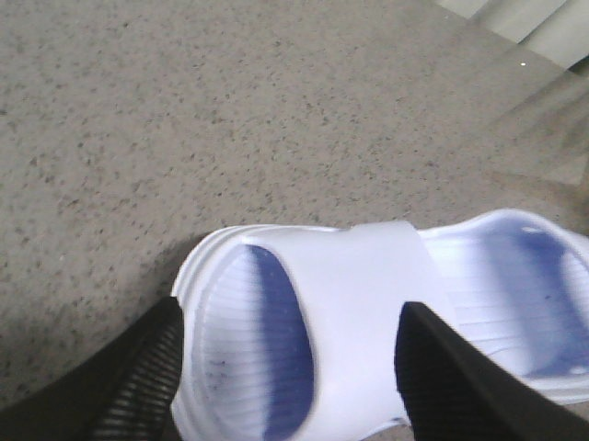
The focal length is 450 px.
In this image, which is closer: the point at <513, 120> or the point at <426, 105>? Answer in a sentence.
Checking the point at <513, 120> against the point at <426, 105>, the one with less depth is the point at <426, 105>.
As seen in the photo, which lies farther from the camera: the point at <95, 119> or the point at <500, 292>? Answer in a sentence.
Measured from the camera, the farther of the point at <95, 119> and the point at <500, 292> is the point at <500, 292>.
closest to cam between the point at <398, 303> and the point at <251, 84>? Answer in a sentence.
Measured from the camera, the closer of the point at <398, 303> and the point at <251, 84> is the point at <398, 303>.
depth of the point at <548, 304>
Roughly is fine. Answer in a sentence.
The distance between the lens and the point at <548, 304> is 0.26 meters.
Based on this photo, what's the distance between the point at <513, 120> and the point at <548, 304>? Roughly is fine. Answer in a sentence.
The vector from the point at <513, 120> to the point at <548, 304> has a length of 0.34 meters.
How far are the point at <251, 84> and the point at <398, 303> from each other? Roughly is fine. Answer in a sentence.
Going straight from the point at <251, 84> to the point at <398, 303> covers 0.17 meters.
